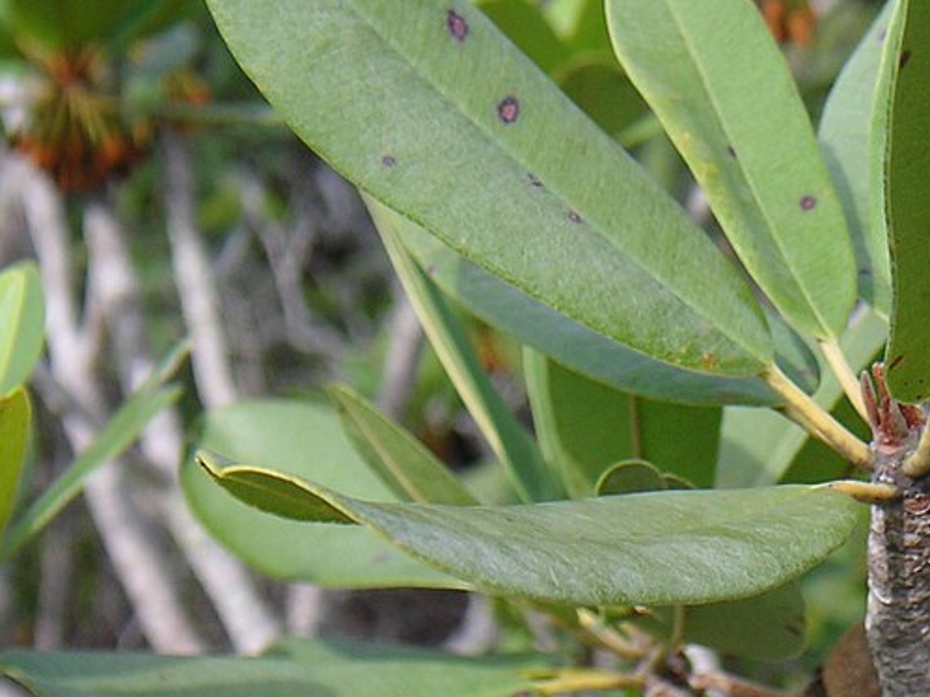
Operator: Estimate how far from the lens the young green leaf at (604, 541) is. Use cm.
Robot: 33.9
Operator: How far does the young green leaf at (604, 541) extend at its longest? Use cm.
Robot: 9.0
